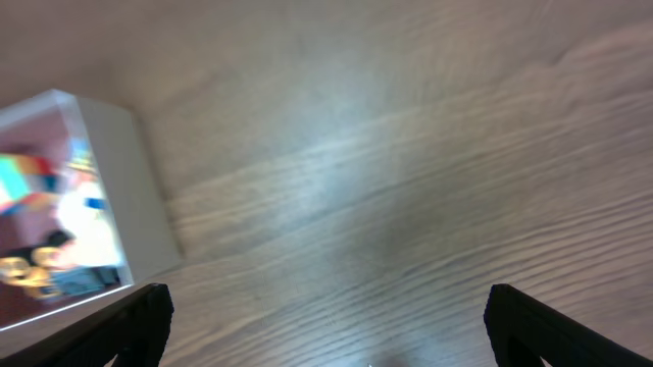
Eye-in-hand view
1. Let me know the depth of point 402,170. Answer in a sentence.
Point 402,170 lies at roughly 36.1cm from the camera.
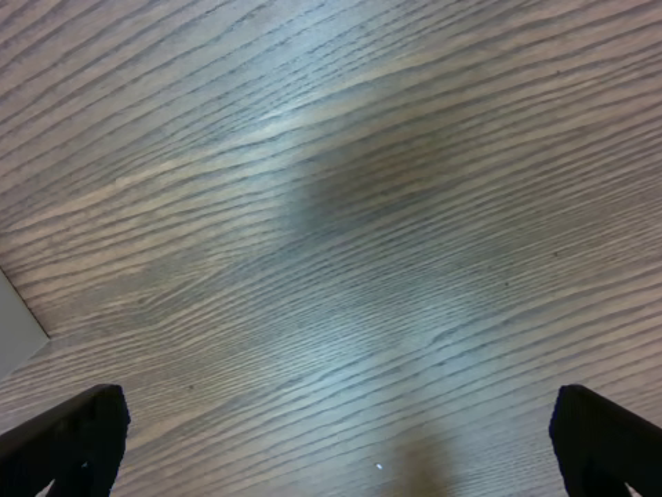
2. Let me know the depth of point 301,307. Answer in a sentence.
Point 301,307 lies at roughly 28.5cm from the camera.
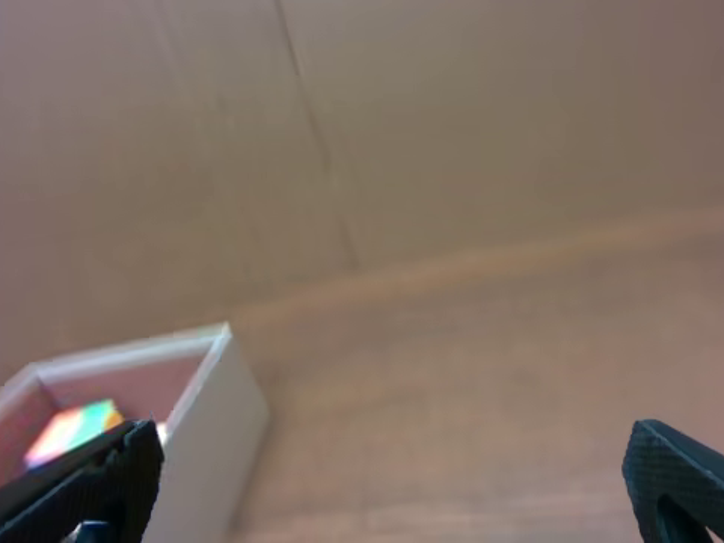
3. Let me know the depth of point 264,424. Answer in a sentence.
Point 264,424 lies at roughly 41.5cm from the camera.
